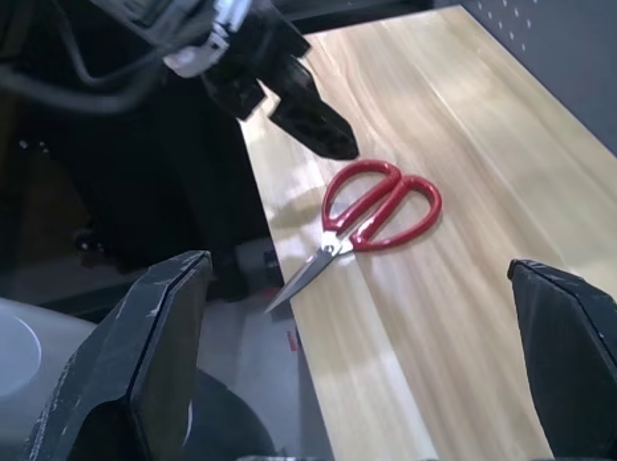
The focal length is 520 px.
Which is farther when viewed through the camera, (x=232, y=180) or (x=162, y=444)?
(x=232, y=180)

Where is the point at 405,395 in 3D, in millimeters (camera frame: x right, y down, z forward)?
(55, 95, 299)

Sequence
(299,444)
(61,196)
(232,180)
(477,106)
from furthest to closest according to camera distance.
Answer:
(61,196) > (232,180) > (299,444) > (477,106)

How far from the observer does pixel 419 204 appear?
0.401m

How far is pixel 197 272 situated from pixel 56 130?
2.771ft

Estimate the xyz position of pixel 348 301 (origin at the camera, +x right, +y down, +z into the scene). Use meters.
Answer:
(0.025, 0.047, 0.345)

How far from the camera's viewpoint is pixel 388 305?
34.1cm

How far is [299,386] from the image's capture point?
3.093 feet

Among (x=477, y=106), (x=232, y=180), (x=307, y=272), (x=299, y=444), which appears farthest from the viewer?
(x=232, y=180)

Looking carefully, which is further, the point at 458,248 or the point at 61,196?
the point at 61,196

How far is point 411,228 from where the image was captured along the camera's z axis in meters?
0.377

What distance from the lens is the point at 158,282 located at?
10.0cm

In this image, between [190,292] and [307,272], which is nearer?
[190,292]

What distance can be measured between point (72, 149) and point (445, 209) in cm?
70.1

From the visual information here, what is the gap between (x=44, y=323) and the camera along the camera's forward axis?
31.7cm

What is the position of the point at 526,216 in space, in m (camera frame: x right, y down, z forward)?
(0.160, -0.010, 0.384)

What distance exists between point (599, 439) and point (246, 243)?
1103mm

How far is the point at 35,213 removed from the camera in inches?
52.20

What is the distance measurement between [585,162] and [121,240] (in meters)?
0.888

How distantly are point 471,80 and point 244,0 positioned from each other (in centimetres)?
29.3

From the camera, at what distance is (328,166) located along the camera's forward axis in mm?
441

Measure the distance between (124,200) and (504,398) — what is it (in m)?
0.857

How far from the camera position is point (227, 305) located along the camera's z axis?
1078mm
